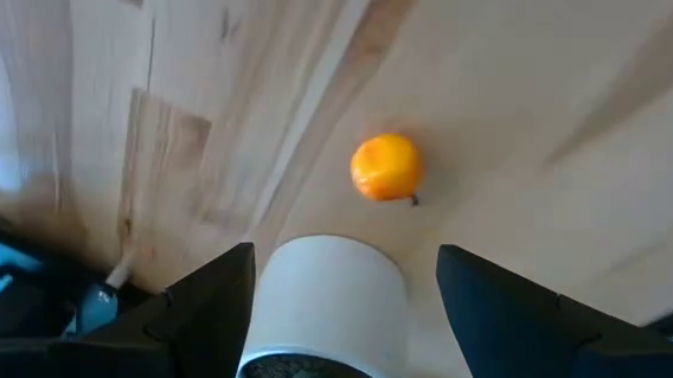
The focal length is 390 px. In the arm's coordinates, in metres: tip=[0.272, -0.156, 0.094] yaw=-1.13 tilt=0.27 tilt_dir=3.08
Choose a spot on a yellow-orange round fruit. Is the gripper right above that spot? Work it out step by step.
Yellow-orange round fruit: pixel (386, 160)
Spot straight below the gripper: (354, 143)
Offset right in the image ≈ 0.015 m
Offset up in the image ≈ -0.001 m
Image right, in the arm's axes = (cos(yaw), sin(yaw)) = (cos(-1.13), sin(-1.13)) = (0.427, -0.904)
Image up, in the arm's axes = (-sin(yaw), cos(yaw)) = (0.904, 0.427)
Move = offset right × image right + offset up × image up = 0.015 × (0.427, -0.904) + (-0.001) × (0.904, 0.427) = (0.006, -0.014) m
Goal = tip + move = (0.272, -0.156) + (0.006, -0.014) = (0.278, -0.170) m
Distance to move = √(0.006² + (-0.014)²) = 0.015 m
Lined up (within 0.02 m)? 0.015 < 0.02, so yes
